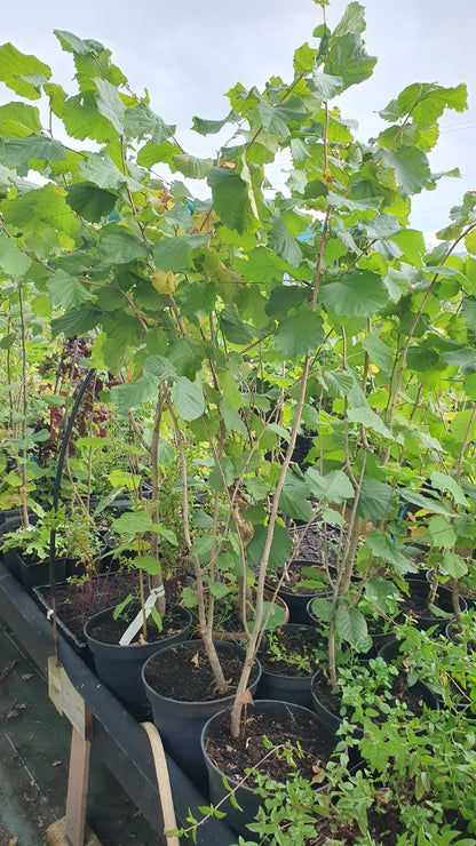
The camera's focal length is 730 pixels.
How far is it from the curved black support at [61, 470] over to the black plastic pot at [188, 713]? 0.62 meters
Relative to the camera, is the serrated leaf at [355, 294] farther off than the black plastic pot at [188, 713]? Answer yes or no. no
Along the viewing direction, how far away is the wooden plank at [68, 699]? 1.83 meters
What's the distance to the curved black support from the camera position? 1.73 meters
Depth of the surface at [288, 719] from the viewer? 1.55 meters
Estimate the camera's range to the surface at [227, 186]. 1.09 meters
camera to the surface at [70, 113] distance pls 1.16 meters
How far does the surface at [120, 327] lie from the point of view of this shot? 1.38 meters
